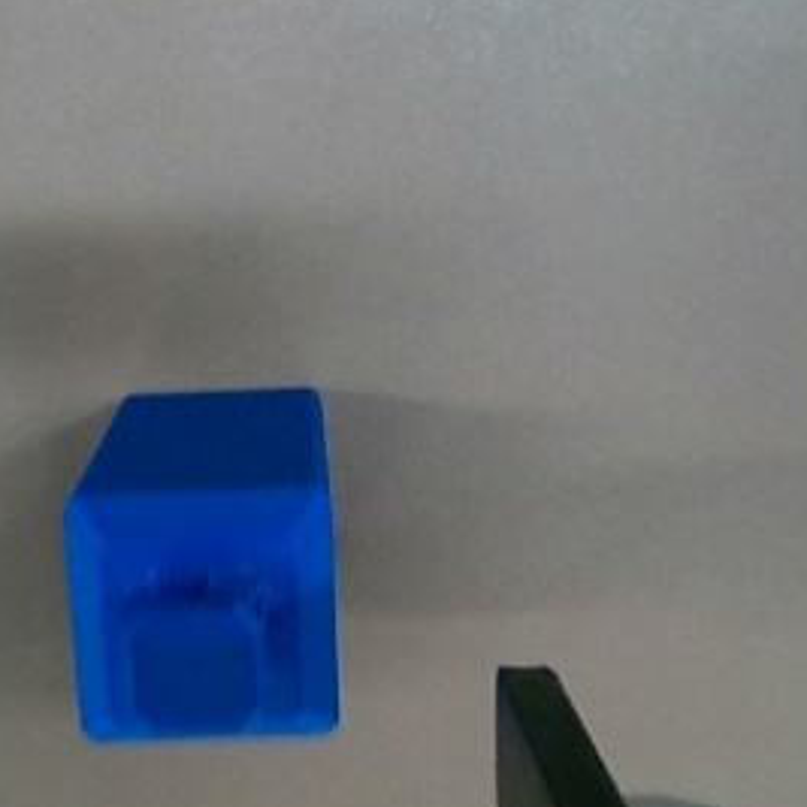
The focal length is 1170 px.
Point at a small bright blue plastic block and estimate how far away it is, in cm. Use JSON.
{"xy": [200, 530], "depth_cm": 19.3}
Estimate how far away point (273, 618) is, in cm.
19.3
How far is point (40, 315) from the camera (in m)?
0.26
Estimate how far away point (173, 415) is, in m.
0.25
